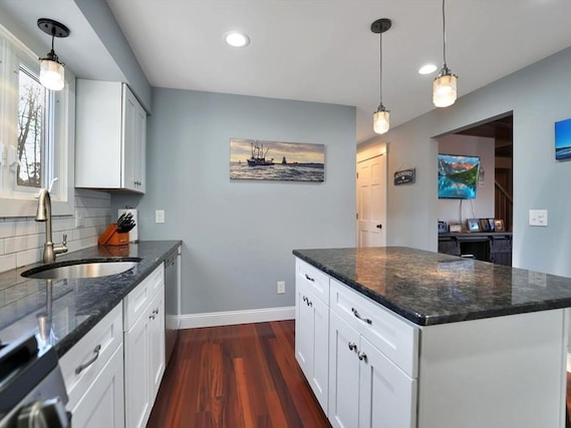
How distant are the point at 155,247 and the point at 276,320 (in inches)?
59.1

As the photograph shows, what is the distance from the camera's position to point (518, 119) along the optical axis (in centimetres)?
243

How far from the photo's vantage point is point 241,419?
4.92 ft

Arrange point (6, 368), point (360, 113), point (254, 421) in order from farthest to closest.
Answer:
point (360, 113), point (254, 421), point (6, 368)

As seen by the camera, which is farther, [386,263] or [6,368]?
[386,263]

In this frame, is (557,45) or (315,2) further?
(557,45)

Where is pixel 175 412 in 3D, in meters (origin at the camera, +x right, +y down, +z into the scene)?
(-0.65, 1.17, 1.54)

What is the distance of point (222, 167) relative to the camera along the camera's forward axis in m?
2.73

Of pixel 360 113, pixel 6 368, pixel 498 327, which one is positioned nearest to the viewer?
pixel 6 368

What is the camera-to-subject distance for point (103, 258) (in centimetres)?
161

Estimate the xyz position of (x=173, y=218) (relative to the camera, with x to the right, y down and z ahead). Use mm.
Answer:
(-1127, 40, 2610)

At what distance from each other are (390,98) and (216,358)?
122 inches

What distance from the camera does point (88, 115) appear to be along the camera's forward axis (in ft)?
6.23

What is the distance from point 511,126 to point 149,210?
4.65 m

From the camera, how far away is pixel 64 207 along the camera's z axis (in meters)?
1.73

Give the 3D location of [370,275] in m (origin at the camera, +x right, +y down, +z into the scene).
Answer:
(0.38, 0.28, 1.21)

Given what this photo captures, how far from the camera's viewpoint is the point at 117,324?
0.98 metres

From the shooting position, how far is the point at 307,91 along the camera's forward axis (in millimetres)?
2728

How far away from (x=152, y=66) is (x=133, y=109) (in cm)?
42

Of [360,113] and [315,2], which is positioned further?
[360,113]

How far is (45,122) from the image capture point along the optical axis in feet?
5.31

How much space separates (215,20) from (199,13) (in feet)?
0.35

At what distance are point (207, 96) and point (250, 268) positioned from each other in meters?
1.84
